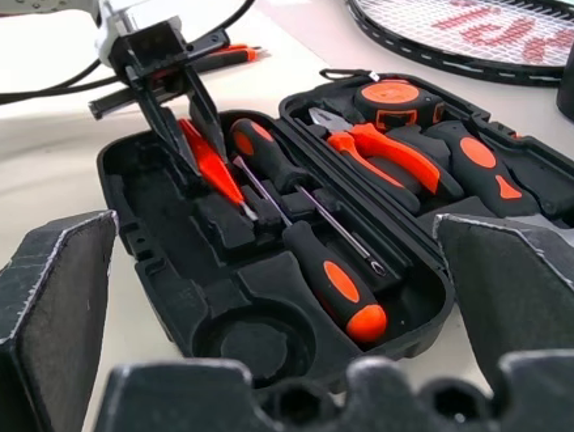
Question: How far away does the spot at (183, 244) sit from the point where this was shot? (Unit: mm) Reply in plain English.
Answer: Measured from the camera, the spot at (183, 244) is 316 mm away.

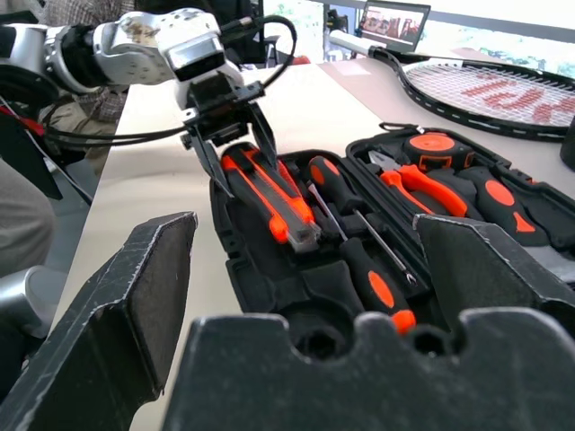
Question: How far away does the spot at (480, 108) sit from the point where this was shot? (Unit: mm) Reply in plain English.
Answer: Measured from the camera, the spot at (480, 108) is 509 mm away.

